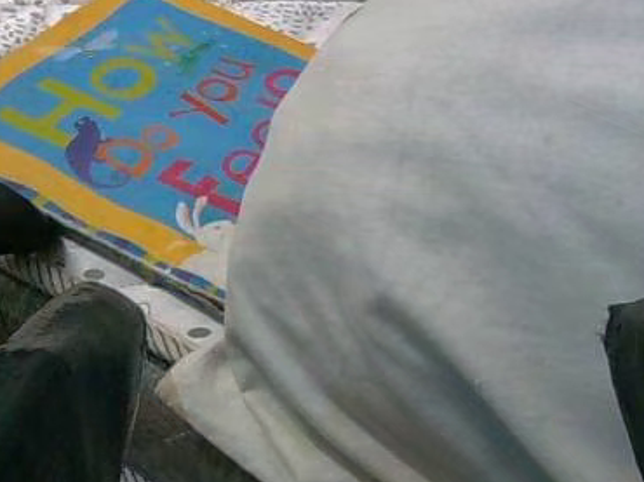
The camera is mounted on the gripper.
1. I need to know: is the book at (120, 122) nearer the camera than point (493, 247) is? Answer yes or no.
no
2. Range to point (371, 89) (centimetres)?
around 20.2 cm
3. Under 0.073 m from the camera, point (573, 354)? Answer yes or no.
no
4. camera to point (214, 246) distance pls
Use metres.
around 0.292 m
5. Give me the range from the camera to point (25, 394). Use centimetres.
around 6.6 cm
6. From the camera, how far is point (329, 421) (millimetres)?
around 203 mm
